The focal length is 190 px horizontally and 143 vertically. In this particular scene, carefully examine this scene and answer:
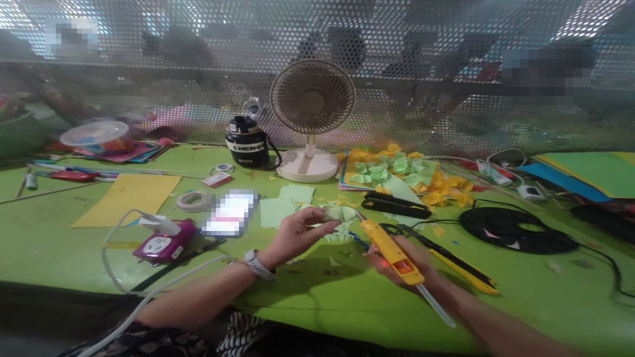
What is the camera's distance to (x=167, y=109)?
91.4cm

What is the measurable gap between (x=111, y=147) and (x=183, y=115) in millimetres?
338

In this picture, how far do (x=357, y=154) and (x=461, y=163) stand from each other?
0.369 m

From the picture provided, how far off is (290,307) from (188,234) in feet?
0.857

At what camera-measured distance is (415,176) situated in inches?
20.31

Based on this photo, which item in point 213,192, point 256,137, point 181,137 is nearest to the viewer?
point 213,192

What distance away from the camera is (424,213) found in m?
0.453

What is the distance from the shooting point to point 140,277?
28.4 centimetres

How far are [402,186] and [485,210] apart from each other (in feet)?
0.673

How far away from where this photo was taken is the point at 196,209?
445 millimetres

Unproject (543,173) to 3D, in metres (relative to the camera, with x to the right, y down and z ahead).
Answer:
(0.648, -0.016, 0.587)

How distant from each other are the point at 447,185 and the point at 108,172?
37.79 inches

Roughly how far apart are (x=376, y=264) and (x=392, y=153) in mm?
511

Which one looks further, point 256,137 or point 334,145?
point 334,145

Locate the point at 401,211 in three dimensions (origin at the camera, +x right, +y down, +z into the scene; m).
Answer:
(0.198, 0.102, 0.454)

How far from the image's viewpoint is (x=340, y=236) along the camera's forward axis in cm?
38.7

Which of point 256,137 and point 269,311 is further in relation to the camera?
point 256,137

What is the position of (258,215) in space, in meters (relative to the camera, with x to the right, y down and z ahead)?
(-0.138, 0.114, 0.431)

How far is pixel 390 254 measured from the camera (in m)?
0.214

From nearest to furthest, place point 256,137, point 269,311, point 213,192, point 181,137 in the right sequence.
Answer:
point 269,311 → point 213,192 → point 256,137 → point 181,137

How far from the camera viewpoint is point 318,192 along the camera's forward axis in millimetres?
519

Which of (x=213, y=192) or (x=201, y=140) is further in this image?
(x=201, y=140)

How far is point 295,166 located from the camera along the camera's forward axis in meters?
0.571
